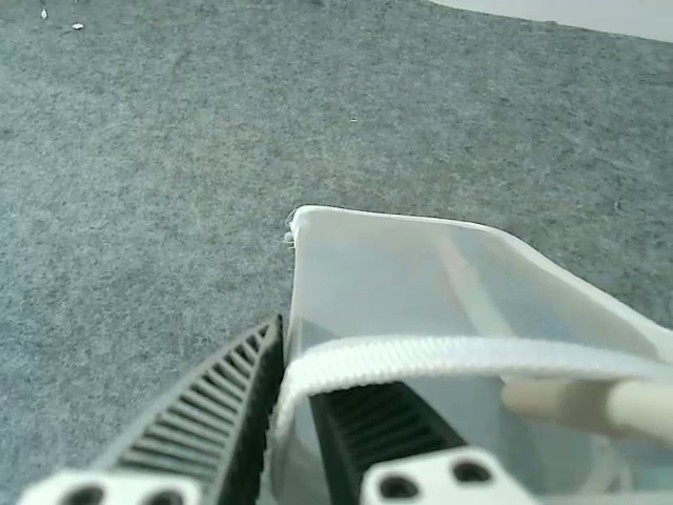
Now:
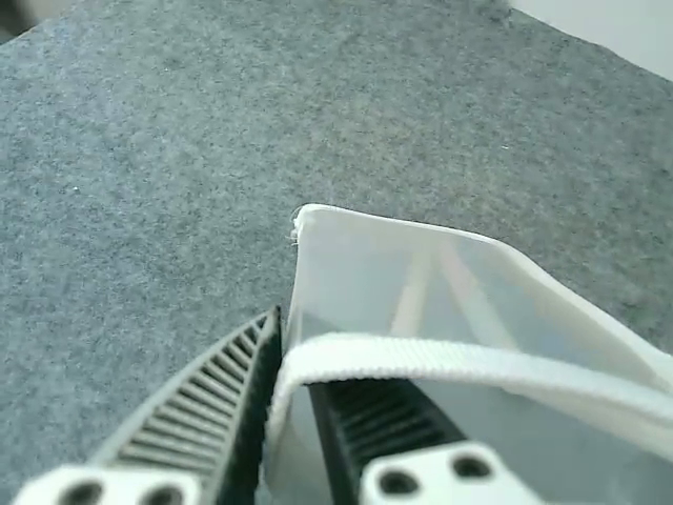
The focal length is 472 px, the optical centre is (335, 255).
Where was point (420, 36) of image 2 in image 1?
[249, 37]
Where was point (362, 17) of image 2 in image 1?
[188, 34]
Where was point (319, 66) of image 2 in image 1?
[156, 94]
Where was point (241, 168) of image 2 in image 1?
[99, 218]
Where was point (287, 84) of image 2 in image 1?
[128, 121]
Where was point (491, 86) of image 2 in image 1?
[328, 67]
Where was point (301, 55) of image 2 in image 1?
[135, 88]
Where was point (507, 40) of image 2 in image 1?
[332, 18]
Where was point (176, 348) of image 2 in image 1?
[73, 419]
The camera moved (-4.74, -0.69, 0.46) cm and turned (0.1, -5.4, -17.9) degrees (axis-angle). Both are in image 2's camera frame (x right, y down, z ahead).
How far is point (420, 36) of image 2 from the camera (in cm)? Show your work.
In image 1: (249, 37)
Lens distortion: small
Without the rotation = (249, 37) rotated by (-0.1, 5.4, 17.9) degrees = (364, 30)
Shift in x = 364 − 420 = -56 px
Pixels from centre = 364 − 335 = 29 px
Depth = (focal length × move right − pixels from centre × move ahead) / shift = (472 × (-4.74) − 29 × 0.46) / (-56) = (-2237.28 − 13.34) / (-56) = -2250.62 / (-56) = 40.2 cm
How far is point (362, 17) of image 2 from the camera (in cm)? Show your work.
In image 1: (188, 34)
Lens distortion: small
Without the rotation = (188, 34) rotated by (-0.1, 5.4, 17.9) degrees = (308, 12)
Shift in x = 308 − 362 = -54 px
Pixels from centre = 308 − 335 = -27 px
Depth = (focal length × move right − pixels from centre × move ahead) / shift = (472 × (-4.74) − (-27) × 0.46) / (-54) = (-2237.28 − (-12.42)) / (-54) = -2224.86 / (-54) = 41.2 cm
